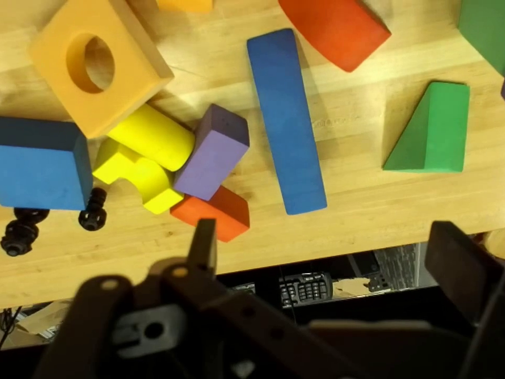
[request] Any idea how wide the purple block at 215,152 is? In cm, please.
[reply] 3.9
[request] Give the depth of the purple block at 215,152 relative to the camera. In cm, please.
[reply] 32.0
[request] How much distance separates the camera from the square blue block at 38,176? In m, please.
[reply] 0.327
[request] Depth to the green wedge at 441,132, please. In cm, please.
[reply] 32.4
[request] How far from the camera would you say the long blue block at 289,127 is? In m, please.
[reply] 0.308
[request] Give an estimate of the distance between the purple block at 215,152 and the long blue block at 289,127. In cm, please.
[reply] 6.4
